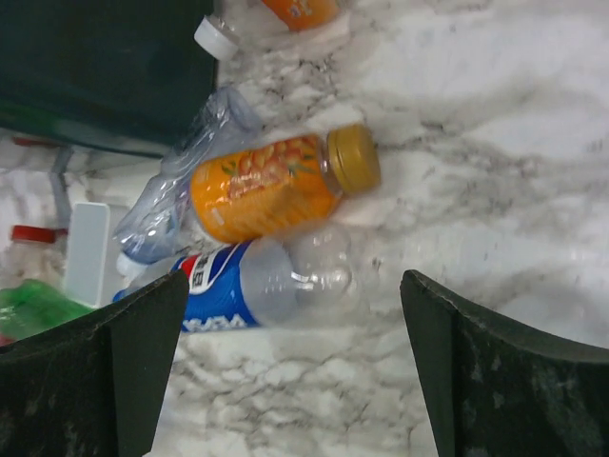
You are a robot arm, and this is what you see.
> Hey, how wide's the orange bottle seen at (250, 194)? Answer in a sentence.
The orange bottle seen at (250, 194) is approximately 2.0 inches in width.
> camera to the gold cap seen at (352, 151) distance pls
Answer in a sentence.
The scene depth at the gold cap seen at (352, 151) is 8.1 inches.
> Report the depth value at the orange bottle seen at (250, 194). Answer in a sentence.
The distance between the camera and the orange bottle seen at (250, 194) comes out to 8.6 inches.
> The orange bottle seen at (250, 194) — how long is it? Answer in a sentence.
The longest measurement of the orange bottle seen at (250, 194) is around 4.6 inches.
